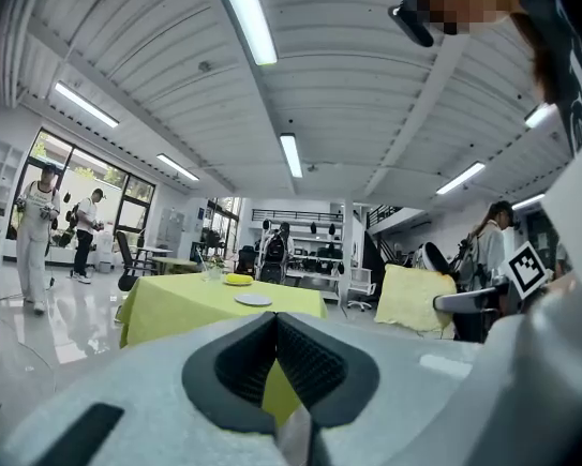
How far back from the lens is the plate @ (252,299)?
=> About 0.60 m
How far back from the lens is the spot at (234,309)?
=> About 0.49 m
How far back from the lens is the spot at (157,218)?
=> About 3.65 m
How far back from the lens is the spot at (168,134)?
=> About 2.17 m
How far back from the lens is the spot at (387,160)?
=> About 2.60 m
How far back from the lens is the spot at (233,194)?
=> About 4.70 m
